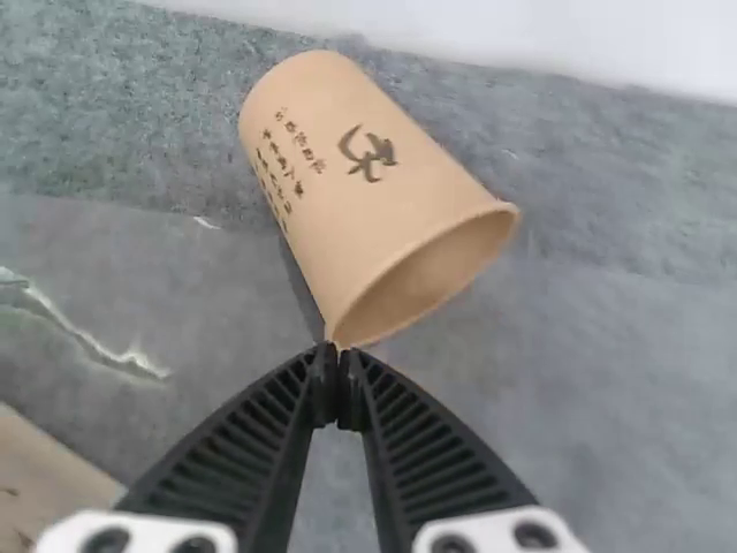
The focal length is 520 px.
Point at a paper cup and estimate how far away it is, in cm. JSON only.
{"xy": [369, 207], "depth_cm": 14.4}
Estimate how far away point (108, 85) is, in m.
0.225
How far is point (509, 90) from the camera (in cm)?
24.8
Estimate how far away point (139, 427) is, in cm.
18.7
